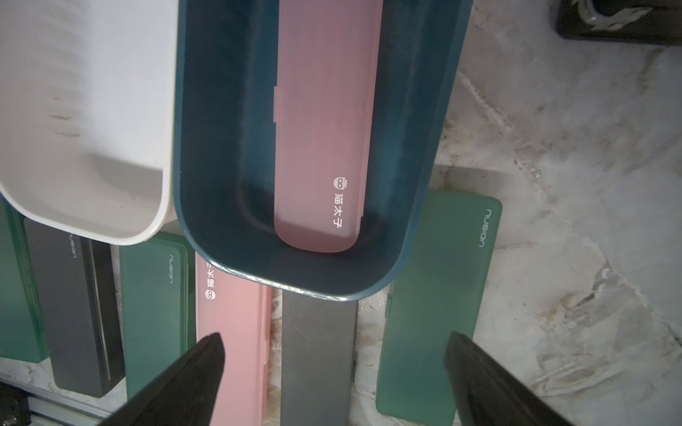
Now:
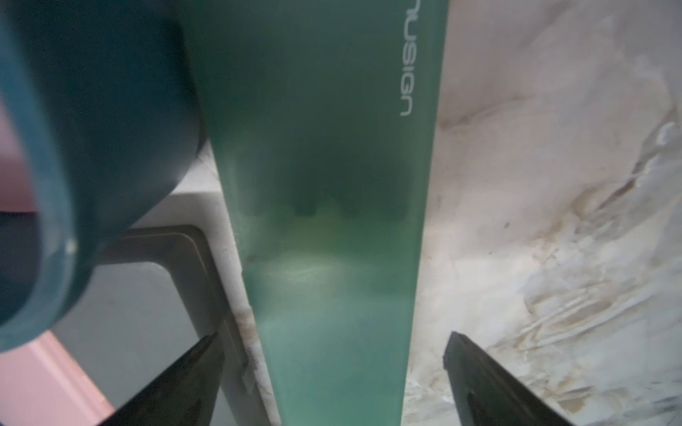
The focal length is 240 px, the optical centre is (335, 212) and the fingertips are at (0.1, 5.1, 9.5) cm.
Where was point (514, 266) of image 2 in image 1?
[529, 331]
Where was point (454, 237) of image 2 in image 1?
[494, 305]
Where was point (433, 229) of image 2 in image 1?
[483, 298]
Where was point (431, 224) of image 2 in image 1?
[482, 295]
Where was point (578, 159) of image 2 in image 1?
[561, 277]
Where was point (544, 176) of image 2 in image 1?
[544, 282]
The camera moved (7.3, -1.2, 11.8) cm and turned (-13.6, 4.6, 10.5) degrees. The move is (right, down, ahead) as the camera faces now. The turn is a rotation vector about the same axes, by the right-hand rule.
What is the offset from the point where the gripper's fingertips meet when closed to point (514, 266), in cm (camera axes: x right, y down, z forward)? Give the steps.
In image 1: (529, 331)
Lens distortion: small, but non-square pixels can throw off triangulation
Estimated depth ~ 12.2 cm
Right of the camera ~ 9.2 cm
Down from the camera ~ 2.6 cm
Offset = (right, down, depth) - fingertips = (9.2, 2.6, 12.2) - (0.1, 5.1, 9.5) = (9.1, -2.5, 2.7) cm
Would the fingertips close on that exact spot? no
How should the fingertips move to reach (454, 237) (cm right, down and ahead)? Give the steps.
In image 1: (494, 305)
Lens distortion: small, but non-square pixels can throw off triangulation
Estimated depth ~ 11.5 cm
Right of the camera = (x - centre x) * depth / focal length = (454 - 335) * 11.5 / 240 = 5.7 cm
Down from the camera = (y - centre y) * depth / focal length = (237 - 212) * 11.5 / 240 = 1.2 cm
Offset = (right, down, depth) - fingertips = (5.7, 1.2, 11.5) - (0.1, 5.1, 9.5) = (5.6, -3.9, 2.0) cm
Would the fingertips close on that exact spot? no
